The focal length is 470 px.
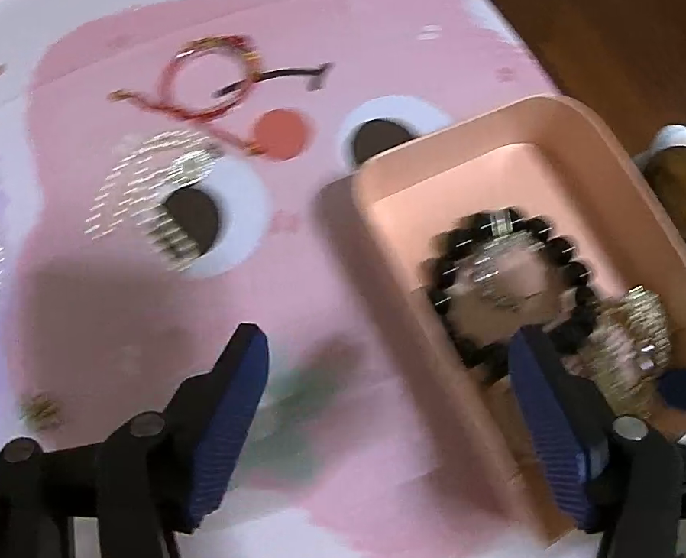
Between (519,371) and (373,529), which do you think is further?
(373,529)

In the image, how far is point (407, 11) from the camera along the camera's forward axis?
277 millimetres

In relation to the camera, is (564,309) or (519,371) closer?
(519,371)

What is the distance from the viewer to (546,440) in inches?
3.41

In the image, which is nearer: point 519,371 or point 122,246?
point 519,371

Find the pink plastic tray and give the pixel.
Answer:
(393, 260)

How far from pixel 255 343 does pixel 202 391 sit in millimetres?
23

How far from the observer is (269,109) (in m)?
0.255

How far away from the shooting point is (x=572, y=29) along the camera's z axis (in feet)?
3.627

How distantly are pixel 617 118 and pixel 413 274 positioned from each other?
112.8 centimetres

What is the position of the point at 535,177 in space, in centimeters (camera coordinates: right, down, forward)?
(10.6, -5.5, 24.1)

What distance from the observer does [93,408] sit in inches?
8.36

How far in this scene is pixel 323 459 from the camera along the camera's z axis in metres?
0.208

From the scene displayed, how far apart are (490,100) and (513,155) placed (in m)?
0.041

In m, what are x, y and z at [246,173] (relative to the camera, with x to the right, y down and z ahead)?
(-0.052, -0.055, 0.245)

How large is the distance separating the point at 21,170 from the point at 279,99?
0.178 meters

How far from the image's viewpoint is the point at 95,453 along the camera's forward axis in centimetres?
7.3

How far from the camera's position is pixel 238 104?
0.256m
